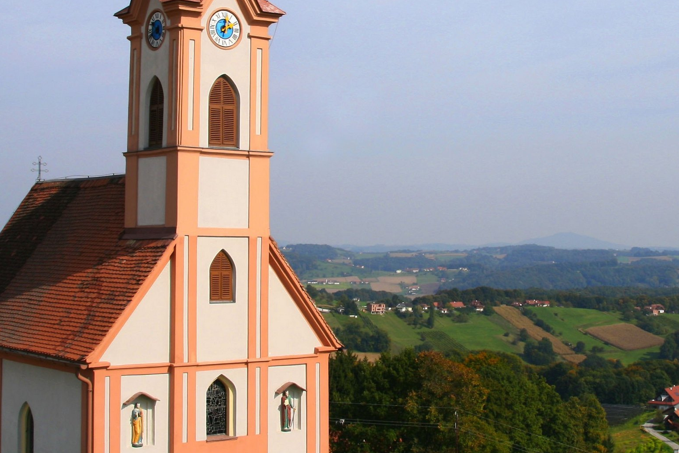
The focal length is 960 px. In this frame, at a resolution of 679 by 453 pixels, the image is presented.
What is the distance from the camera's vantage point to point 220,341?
25.8m

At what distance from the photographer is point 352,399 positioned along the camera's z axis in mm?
65406

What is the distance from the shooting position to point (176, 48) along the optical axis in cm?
2566

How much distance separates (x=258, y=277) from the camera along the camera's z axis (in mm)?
26408

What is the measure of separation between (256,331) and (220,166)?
14.9 ft

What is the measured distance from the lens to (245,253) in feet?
86.5

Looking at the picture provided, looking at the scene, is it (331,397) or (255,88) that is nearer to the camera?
(255,88)

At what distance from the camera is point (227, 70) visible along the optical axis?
86.1 feet

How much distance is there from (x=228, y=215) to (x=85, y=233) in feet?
19.0

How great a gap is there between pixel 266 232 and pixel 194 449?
592cm

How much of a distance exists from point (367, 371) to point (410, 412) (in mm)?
5698

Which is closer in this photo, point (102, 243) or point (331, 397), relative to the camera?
point (102, 243)

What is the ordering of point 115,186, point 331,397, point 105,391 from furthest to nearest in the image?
point 331,397 → point 115,186 → point 105,391

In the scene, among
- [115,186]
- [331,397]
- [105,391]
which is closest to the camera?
[105,391]

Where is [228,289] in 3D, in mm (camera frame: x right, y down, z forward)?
(-2902, 1655, 26206)

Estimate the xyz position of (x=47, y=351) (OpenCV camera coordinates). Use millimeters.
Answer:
(-7368, 3152, 25625)

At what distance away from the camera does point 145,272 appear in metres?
25.2

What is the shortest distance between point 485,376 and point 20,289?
5340 cm

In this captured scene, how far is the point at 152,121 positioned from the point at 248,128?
8.86 ft

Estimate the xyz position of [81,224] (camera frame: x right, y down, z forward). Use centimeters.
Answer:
(-778, -9, 3033)

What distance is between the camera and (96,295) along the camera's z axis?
86.0 ft

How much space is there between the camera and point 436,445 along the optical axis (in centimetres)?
5921
